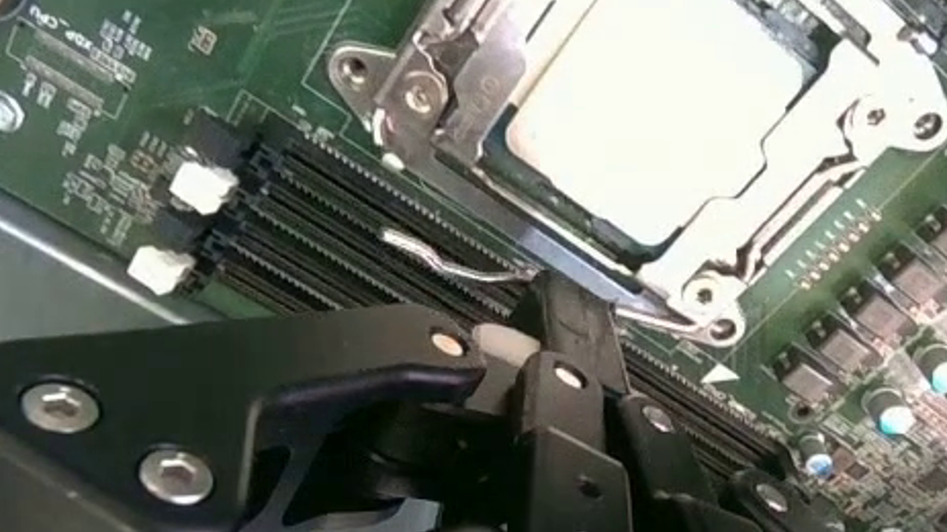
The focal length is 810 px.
Input: In the real world, how wide is the cpu, in centimeters? Number only.
Output: 4.4
Input: how far is the cpu at pixel (661, 82) from the green board at pixel (101, 105) in real life
Answer in centimeters. Number only.
Output: 10.7
